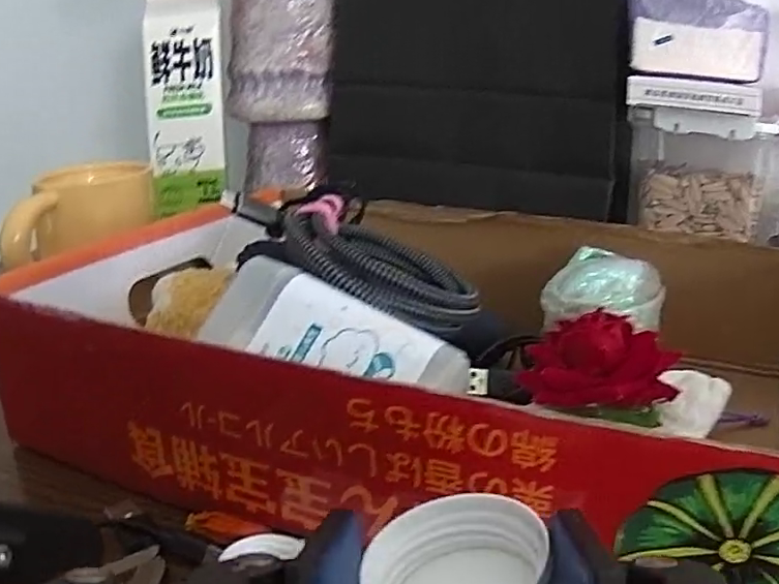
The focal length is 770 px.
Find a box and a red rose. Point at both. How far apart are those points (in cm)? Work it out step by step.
Box: pixel (186, 423), depth ≈ 24.0 cm
Red rose: pixel (595, 358), depth ≈ 27.2 cm
Gap across the image ≈ 13.9 cm
Depth gap = 27.2 - 24.0 = 3.2 cm
Distance = sqrt(gap across the image^2 + depth gap^2) = sqrt(13.9^2 + 3.2^2) = 14.3 cm
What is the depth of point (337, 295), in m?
0.253
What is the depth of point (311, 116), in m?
0.681
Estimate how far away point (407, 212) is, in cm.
43.8
